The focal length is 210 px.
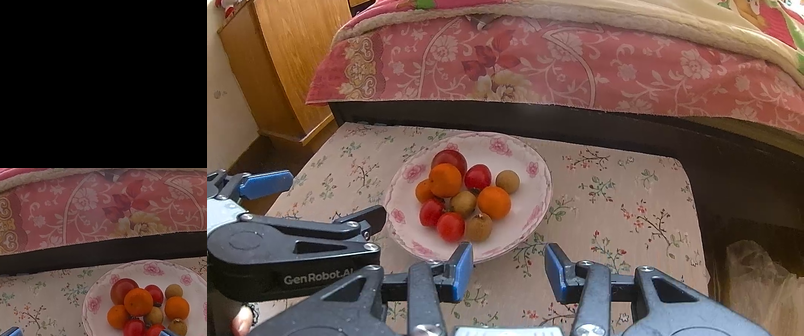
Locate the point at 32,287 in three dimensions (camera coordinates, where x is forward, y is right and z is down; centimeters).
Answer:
(36.3, -12.8, 6.3)

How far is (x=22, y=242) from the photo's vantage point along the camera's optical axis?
0.371 metres

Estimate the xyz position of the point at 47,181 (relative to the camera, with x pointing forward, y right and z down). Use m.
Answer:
(0.353, -0.097, -0.127)

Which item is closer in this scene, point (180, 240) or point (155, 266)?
point (155, 266)

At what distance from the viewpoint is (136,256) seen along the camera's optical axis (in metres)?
0.386

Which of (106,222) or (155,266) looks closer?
(155,266)

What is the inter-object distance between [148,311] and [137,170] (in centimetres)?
23.3

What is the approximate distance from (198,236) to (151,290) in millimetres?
159

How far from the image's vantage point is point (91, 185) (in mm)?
347

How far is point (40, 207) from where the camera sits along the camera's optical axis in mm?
360

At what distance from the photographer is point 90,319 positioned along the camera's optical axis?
0.860ft

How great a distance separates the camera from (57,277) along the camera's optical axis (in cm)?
38.0

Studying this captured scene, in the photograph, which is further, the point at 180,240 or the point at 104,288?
the point at 180,240

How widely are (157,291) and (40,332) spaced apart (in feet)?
0.579

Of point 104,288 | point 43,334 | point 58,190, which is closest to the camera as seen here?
point 43,334

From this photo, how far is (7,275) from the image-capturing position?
0.407m

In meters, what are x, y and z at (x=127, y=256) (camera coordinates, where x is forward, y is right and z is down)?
(0.388, 0.045, 0.009)

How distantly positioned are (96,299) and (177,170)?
0.257m

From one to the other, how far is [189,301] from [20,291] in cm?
28.6

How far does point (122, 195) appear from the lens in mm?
347

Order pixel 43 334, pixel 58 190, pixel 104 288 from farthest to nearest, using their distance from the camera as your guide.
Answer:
pixel 58 190
pixel 104 288
pixel 43 334

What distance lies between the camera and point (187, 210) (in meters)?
0.346

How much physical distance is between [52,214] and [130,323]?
22.8cm
